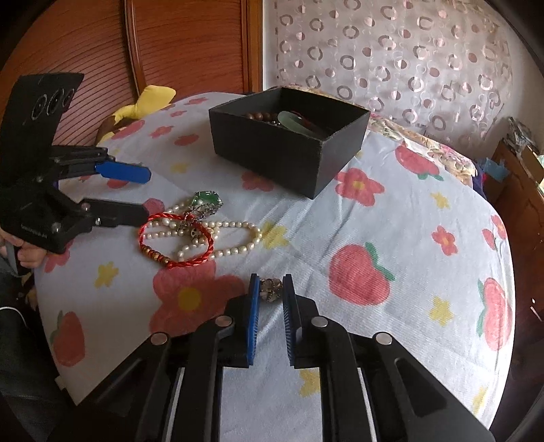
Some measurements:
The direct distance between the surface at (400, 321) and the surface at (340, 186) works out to 5 in.
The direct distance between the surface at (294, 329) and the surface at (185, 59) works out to 44 in.
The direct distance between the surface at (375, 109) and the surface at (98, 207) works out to 83 in.
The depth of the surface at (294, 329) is 3 in.
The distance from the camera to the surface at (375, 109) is 60 in.
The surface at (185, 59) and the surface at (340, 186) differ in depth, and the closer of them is the surface at (340, 186).
